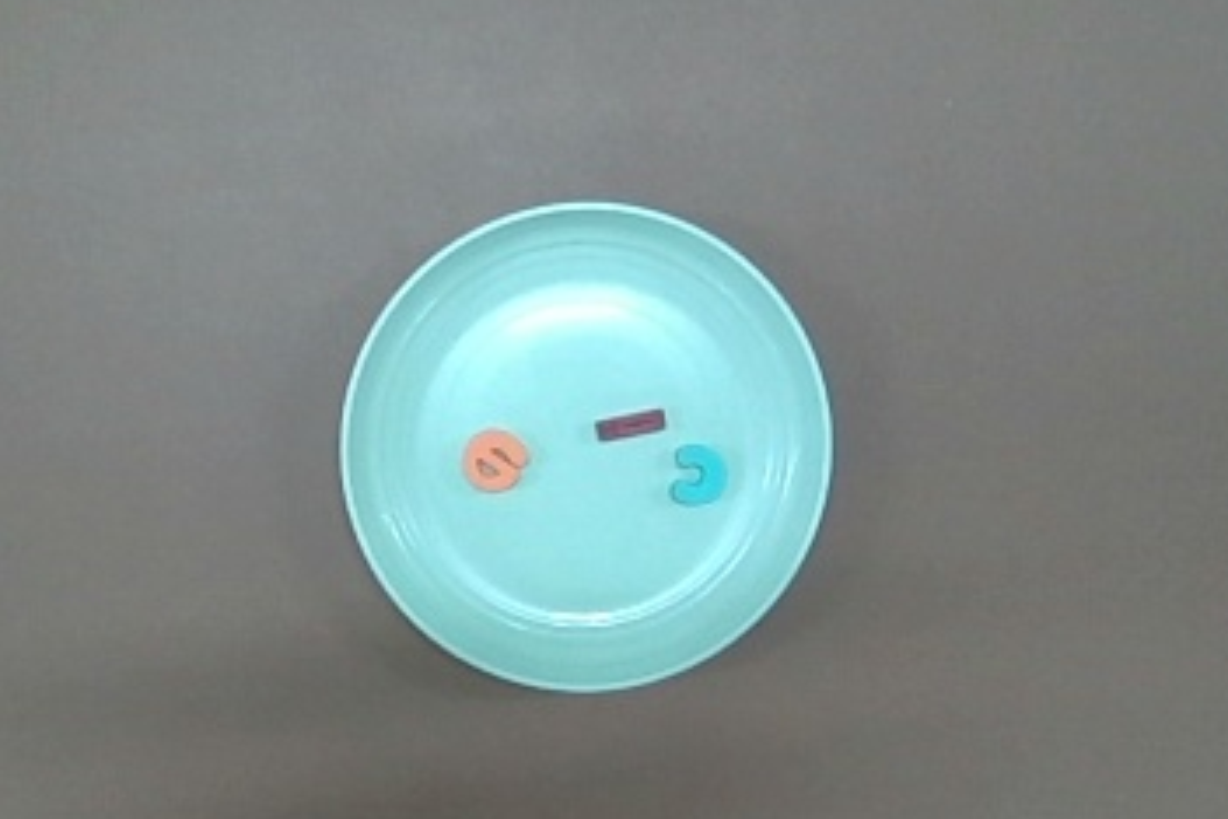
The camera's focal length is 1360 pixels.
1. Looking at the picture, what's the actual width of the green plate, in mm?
197 mm
